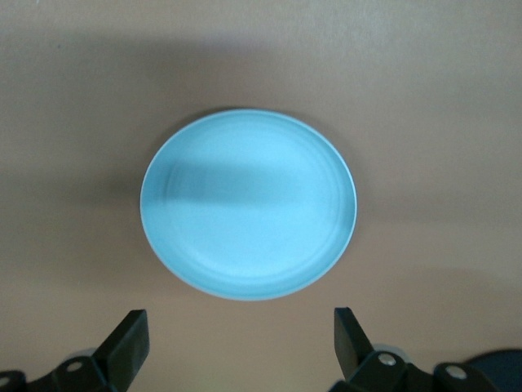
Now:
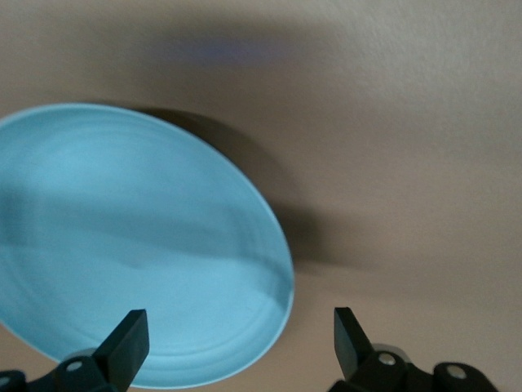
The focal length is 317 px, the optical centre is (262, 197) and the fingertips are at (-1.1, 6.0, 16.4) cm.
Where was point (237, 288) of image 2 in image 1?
[313, 222]
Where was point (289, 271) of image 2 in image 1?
[353, 202]
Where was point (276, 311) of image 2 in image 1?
[341, 233]
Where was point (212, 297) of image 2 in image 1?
[296, 231]
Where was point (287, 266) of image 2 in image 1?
[351, 200]
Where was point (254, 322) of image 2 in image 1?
[325, 244]
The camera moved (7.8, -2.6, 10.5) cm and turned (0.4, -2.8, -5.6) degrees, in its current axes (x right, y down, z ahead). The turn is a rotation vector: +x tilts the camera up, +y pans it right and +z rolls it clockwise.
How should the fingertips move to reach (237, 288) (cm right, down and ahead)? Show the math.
Same point in image 1: (313, 222)
Lens distortion: small
With the camera's turn undone = (313, 222) rotated by (-0.4, 2.8, 5.6) degrees = (326, 230)
Parallax in x = 326 − 237 = 89 px
Pixels from centre = 326 − 262 = 64 px
Depth = (focal length × move right − pixels from centre × move ahead) ÷ parallax = (317 × 7.8 − 64 × 10.5) ÷ 89 = (2472.6 − 672) ÷ 89 = 1800.6 ÷ 89 = 20.2 cm
Right of the camera = (x − centre x) × depth ÷ focal length = (237 − 262) × 20.2 ÷ 317 = -1.6 cm
Down from the camera = (y − centre y) × depth ÷ focal length = (288 − 197) × 20.2 ÷ 317 = 5.8 cm
Offset = (right, down, depth) − fingertips = (-1.6, 5.8, 20.2) − (-1.1, 6.0, 16.4) = (-0.5, -0.2, 3.8) cm
Is that point where the fingertips would close? no
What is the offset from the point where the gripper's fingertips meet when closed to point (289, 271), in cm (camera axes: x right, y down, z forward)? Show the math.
Same point in image 1: (353, 202)
Lens distortion: small
With the camera's turn undone = (353, 202) rotated by (-0.4, 2.8, 5.6) degrees = (369, 214)
Parallax in x = 369 − 289 = 80 px
Pixels from centre = 369 − 262 = 107 px
Depth = (focal length × move right − pixels from centre × move ahead) ÷ parallax = (317 × 7.8 − 107 × 10.5) ÷ 80 = (2472.6 − 1123.5) ÷ 80 = 1349.1 ÷ 80 = 16.9 cm
Right of the camera = (x − centre x) × depth ÷ focal length = (289 − 262) × 16.9 ÷ 317 = 1.4 cm
Down from the camera = (y − centre y) × depth ÷ focal length = (271 − 197) × 16.9 ÷ 317 = 3.9 cm
Offset = (right, down, depth) − fingertips = (1.4, 3.9, 16.9) − (-1.1, 6.0, 16.4) = (2.5, -2.1, 0.5) cm
Is that point where the fingertips would close? no
